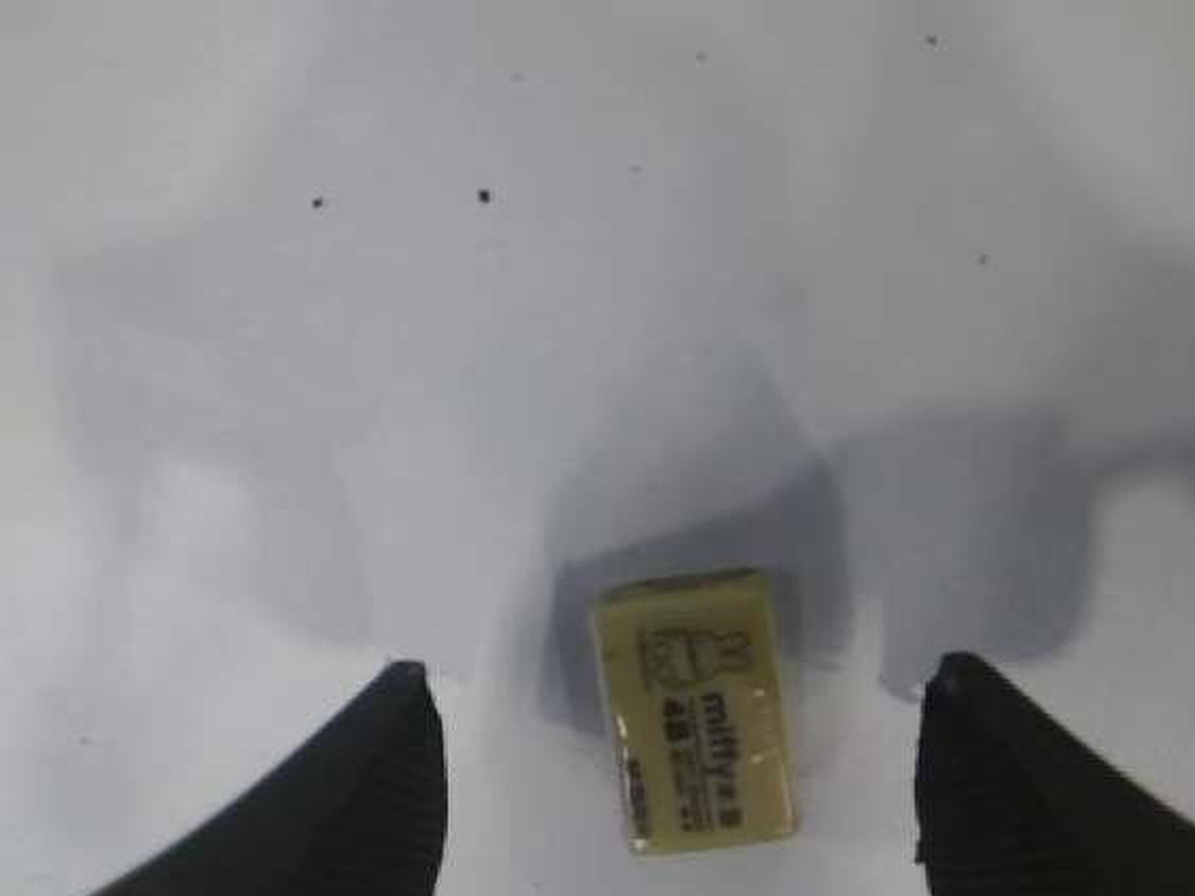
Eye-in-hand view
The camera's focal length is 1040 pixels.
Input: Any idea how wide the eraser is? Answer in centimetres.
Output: 2.1 centimetres
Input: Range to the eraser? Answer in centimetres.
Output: 12.4 centimetres
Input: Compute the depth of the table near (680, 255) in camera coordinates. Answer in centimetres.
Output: 12.7 centimetres
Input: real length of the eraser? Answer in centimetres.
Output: 3.3 centimetres
